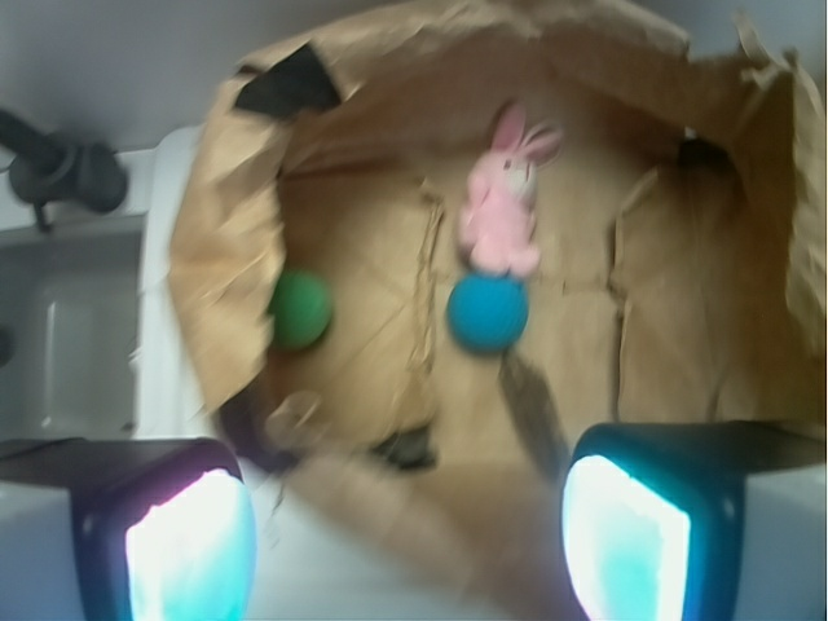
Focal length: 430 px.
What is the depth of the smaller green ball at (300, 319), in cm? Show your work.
True span ~ 4.0 cm
Endpoints: (300, 271), (300, 349)
Span in pixels = 349 - 271 = 78 px
Depth = focal length * true span / span in pixels = 430 * 4.0 / 78 = 22.1 cm
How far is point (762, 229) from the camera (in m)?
0.19
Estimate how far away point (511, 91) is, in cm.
22.0
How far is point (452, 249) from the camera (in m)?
0.24
